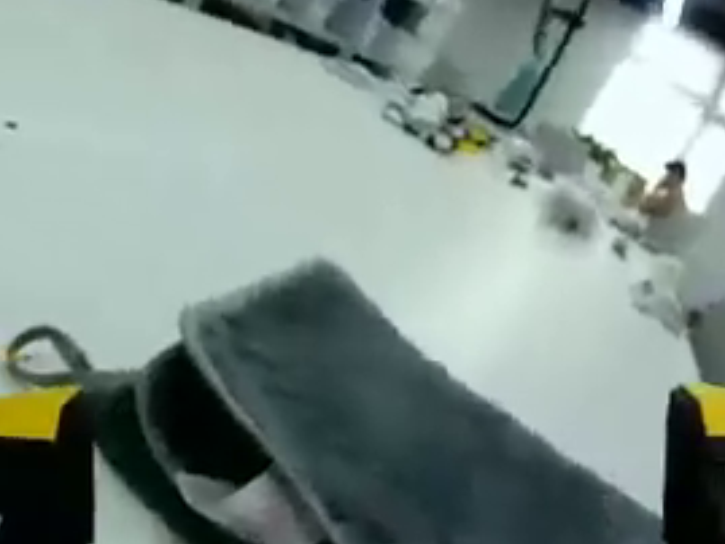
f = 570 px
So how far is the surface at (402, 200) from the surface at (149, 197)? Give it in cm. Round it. 40 centimeters
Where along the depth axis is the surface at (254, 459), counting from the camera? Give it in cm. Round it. 20 centimeters
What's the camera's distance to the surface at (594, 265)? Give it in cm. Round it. 108 centimeters
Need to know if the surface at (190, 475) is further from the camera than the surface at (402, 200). No
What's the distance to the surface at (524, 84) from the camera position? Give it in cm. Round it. 217 centimeters
